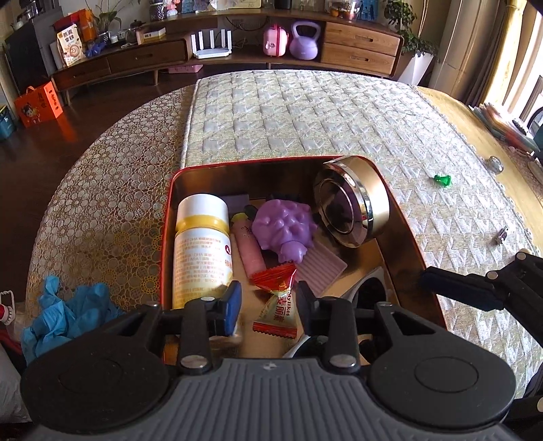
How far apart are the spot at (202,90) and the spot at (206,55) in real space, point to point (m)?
The distance is about 1.301 m.
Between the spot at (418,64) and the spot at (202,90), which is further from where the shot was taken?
The spot at (418,64) sits farther back.
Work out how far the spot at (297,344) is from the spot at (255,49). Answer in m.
Best guess: 1.793 m.
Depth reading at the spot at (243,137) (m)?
Approximately 0.327 m.
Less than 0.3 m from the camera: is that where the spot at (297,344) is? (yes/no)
Yes.
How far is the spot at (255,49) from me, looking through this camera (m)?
Close to 1.415 m.
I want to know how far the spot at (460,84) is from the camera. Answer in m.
Roughly 1.194 m from the viewpoint.
